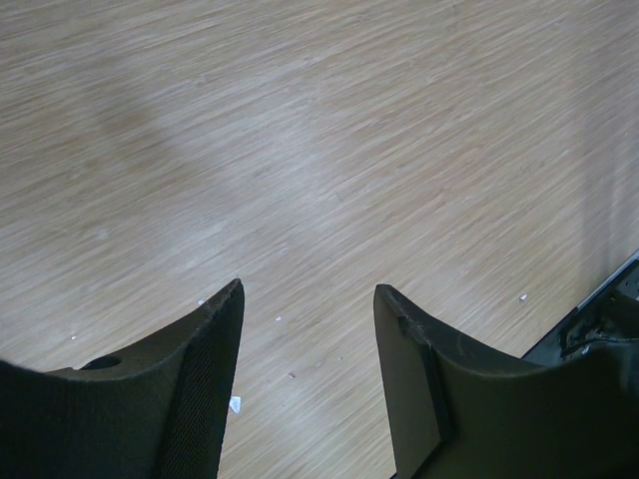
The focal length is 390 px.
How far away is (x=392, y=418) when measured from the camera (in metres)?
0.117

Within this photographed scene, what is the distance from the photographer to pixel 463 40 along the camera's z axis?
0.297 meters

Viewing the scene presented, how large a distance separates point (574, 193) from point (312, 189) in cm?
34.7

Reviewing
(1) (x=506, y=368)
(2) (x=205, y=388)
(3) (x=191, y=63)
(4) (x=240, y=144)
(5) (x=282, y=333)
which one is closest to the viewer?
(1) (x=506, y=368)

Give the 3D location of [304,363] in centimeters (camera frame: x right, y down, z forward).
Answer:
(-1.3, 9.6, 30.9)

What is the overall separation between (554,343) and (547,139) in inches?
11.52

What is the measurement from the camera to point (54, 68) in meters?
0.178

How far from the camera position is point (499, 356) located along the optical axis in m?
0.079

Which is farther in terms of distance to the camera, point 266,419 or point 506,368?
point 266,419

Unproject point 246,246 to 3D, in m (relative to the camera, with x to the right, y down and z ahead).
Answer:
(-0.048, 0.003, 0.254)

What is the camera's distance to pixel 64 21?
6.90 inches

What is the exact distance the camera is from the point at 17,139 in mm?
179

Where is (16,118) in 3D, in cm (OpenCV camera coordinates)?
(-13.8, -5.6, 17.6)

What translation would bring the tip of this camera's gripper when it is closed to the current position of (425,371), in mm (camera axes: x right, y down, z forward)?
(26, 9, -67)

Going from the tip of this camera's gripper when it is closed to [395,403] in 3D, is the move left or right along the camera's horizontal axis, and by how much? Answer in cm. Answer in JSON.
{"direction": "right", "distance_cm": 2.5}

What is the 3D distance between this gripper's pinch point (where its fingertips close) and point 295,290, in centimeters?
13.7

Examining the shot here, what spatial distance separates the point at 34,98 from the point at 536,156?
40.6cm

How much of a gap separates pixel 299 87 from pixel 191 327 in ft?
0.608

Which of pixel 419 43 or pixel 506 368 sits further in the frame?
pixel 419 43

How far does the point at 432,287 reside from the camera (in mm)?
364

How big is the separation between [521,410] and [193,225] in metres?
0.211

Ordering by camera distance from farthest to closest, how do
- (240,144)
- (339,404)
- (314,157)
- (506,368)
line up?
(339,404), (314,157), (240,144), (506,368)

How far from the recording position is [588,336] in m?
0.550

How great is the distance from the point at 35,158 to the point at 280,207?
0.437ft

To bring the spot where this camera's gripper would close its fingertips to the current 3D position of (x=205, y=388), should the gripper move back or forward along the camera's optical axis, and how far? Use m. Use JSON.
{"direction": "back", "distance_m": 0.055}

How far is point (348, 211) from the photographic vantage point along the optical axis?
288mm

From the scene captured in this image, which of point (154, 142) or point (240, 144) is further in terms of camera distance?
point (240, 144)
